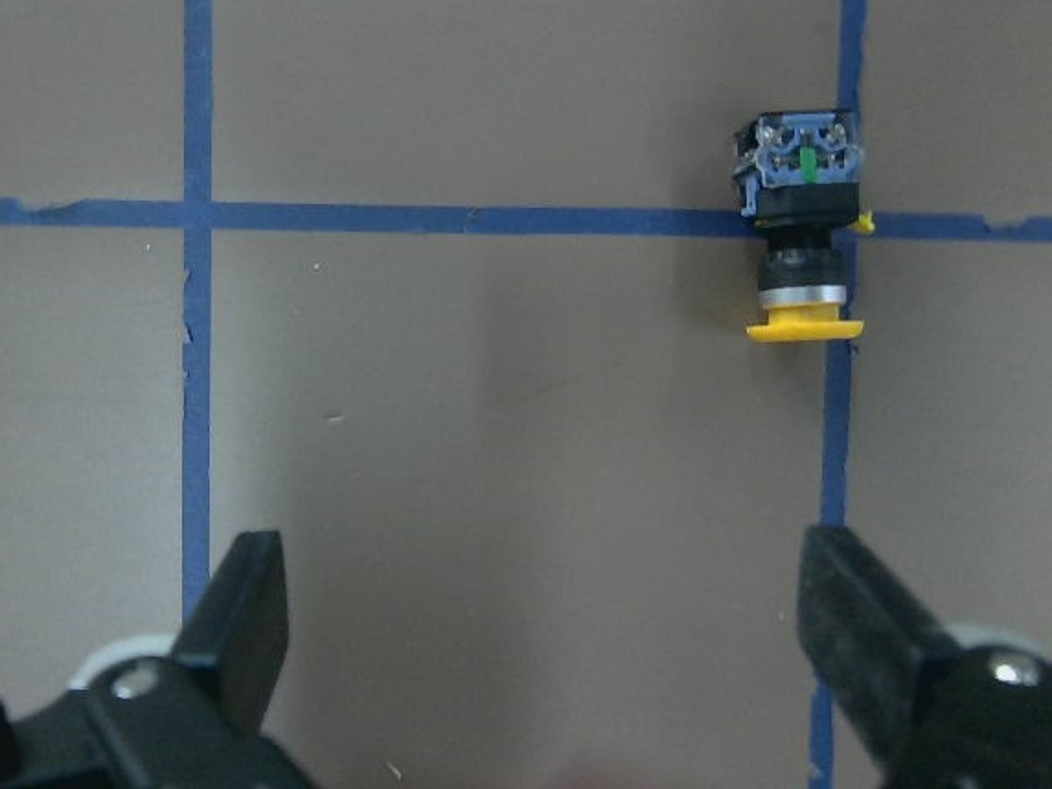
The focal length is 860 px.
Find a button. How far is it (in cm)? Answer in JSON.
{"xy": [806, 240], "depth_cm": 28.2}
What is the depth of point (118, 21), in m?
0.30
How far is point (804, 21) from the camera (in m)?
0.31
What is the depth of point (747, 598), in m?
0.31
